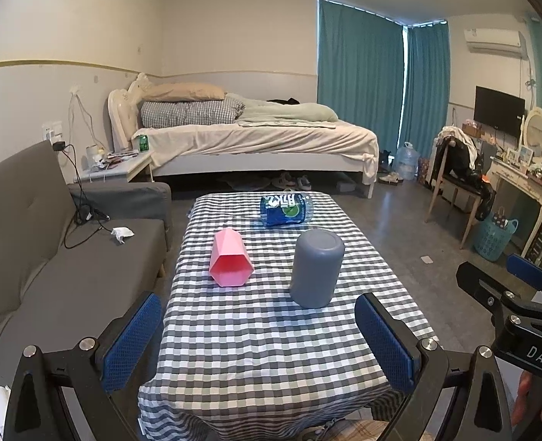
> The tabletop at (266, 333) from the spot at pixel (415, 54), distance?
173.2 inches.
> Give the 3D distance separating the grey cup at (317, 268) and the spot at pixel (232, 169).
61.2 inches.
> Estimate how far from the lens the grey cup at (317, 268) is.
12.0 inches.
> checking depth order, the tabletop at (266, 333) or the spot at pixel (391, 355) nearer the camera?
The spot at pixel (391, 355).
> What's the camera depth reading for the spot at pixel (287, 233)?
20.7 inches.
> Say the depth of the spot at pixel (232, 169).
68.9 inches.
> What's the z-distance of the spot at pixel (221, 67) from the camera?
103.2 inches.
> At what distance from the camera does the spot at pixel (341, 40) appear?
103.5 inches.
